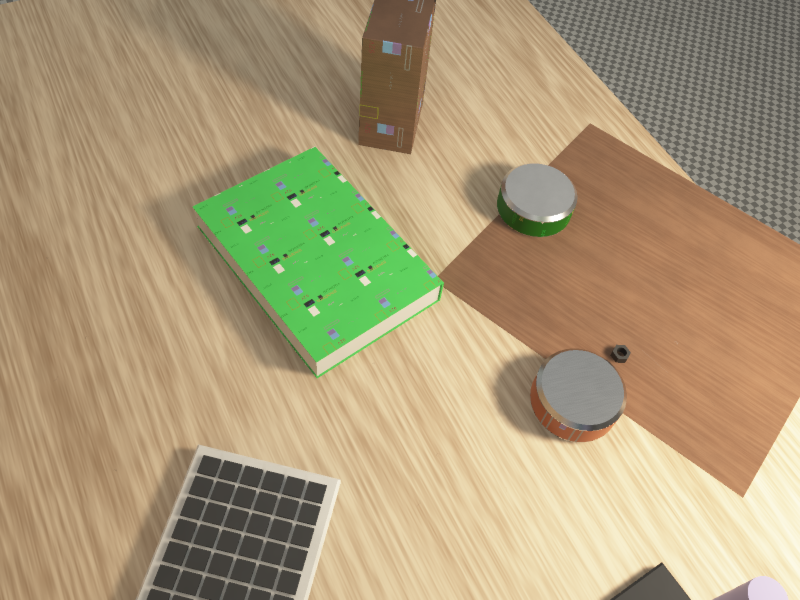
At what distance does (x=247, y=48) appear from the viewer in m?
0.970

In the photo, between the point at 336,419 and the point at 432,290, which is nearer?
the point at 336,419

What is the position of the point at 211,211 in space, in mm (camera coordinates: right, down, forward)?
(-195, -92, 779)

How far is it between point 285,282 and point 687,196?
0.485 meters

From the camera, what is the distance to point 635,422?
719mm

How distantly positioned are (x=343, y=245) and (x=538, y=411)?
0.255 metres

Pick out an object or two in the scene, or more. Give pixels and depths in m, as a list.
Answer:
- box (394, 72): 0.792 m

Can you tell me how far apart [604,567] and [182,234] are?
52.9 cm

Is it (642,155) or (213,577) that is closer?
(213,577)

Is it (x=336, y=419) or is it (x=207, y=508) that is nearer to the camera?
(x=207, y=508)

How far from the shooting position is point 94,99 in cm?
90.0

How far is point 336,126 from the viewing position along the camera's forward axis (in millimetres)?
905

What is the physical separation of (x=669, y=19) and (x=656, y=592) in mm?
2387

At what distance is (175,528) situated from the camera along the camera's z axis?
617 millimetres

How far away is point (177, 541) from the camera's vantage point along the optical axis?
2.017 ft

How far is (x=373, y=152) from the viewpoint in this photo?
886 millimetres

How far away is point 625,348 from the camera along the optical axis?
753 millimetres

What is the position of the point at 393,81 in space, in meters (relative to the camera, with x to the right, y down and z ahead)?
(-0.007, -0.233, 0.802)
